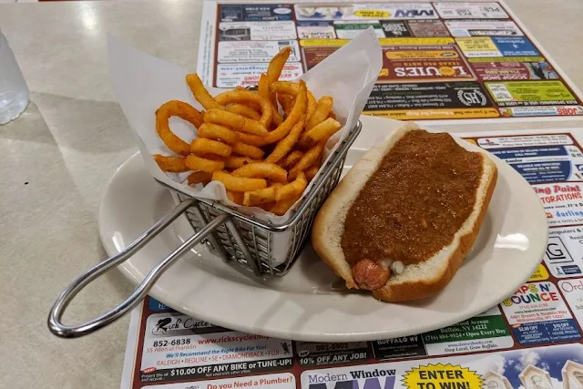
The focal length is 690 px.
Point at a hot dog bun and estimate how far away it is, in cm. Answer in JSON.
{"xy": [414, 272], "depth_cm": 43.4}
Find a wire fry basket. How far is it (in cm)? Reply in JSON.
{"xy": [219, 239], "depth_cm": 45.7}
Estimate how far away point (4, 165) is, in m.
0.556
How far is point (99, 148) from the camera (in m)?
0.578
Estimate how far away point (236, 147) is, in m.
0.430
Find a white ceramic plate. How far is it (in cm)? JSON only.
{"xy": [311, 277], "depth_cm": 46.9}
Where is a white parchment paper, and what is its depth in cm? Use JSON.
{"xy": [170, 85], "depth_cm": 49.1}
